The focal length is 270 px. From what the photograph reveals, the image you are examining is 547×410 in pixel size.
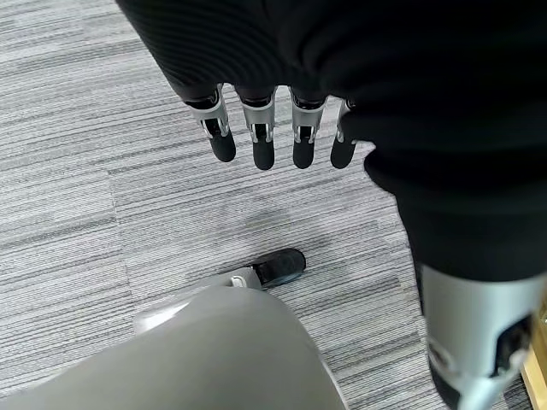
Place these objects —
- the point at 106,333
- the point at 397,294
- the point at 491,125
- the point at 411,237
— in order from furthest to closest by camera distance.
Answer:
1. the point at 397,294
2. the point at 106,333
3. the point at 411,237
4. the point at 491,125

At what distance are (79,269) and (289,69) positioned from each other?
603 millimetres

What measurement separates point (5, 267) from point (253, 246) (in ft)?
1.552

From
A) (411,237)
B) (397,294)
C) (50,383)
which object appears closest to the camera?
(411,237)

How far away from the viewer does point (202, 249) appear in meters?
0.542

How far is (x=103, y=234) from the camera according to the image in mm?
532

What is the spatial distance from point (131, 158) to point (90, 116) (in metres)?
0.126

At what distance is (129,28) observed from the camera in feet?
1.955

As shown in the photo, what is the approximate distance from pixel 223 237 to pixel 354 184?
0.308 m

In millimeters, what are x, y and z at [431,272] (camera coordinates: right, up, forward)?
(38, -13, 67)

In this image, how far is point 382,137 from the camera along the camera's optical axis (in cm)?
6.0

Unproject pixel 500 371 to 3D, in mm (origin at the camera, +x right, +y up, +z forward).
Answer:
(54, -37, 65)

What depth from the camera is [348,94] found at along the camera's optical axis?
63 millimetres

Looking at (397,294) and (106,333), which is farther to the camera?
(397,294)

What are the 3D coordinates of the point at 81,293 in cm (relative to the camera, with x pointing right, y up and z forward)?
(-37.9, -14.0, 51.4)

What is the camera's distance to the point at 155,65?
0.589 metres

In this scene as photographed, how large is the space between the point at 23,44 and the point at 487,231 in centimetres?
88.3

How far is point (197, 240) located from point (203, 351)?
0.415 metres

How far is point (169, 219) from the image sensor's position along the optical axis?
54.6cm

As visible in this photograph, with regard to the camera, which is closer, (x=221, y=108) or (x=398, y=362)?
(x=221, y=108)

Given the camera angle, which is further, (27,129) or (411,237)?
(27,129)

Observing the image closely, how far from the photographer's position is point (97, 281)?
519 mm

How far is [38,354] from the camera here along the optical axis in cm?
49.1
